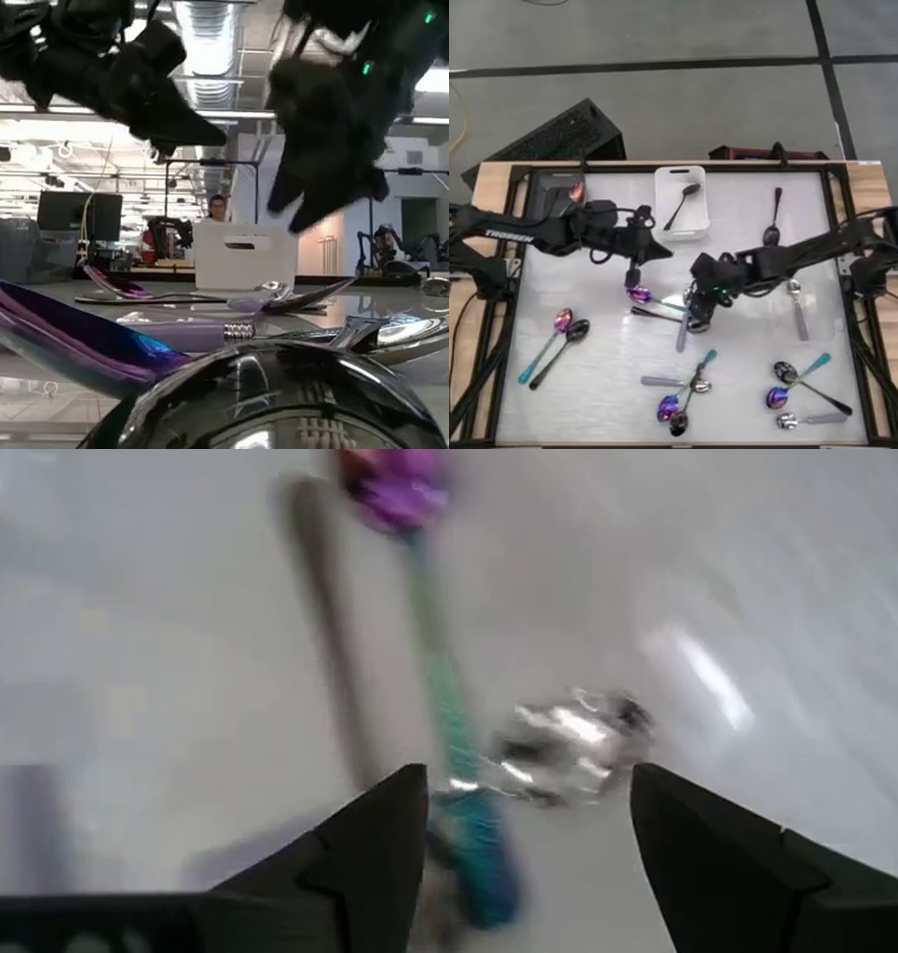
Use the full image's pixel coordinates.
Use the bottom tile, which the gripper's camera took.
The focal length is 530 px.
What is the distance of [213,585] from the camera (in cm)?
22.6

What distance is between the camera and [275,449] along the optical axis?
226mm

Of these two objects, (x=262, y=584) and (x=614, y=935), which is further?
(x=262, y=584)

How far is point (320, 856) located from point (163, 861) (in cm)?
17.8

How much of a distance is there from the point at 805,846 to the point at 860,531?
13.0 cm

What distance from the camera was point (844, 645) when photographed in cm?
14.7

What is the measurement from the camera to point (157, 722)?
0.735 feet

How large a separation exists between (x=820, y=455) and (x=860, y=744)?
90 mm

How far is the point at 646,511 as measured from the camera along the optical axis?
17.1cm

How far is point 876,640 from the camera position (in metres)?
0.14

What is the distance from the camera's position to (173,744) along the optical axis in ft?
0.72

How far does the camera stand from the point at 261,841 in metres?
0.20

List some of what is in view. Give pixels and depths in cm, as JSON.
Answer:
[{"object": "teal handle", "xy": [478, 837], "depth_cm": 17.4}, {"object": "silver spoon", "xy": [574, 752], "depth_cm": 16.8}]

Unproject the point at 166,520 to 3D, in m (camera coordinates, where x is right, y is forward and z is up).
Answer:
(-0.123, 0.240, 0.079)

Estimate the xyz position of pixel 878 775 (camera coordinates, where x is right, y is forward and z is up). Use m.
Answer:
(0.119, 0.139, -0.021)

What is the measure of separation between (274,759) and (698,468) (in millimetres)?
179

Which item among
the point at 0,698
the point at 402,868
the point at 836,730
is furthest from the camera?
the point at 0,698

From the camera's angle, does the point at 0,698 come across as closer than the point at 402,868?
No
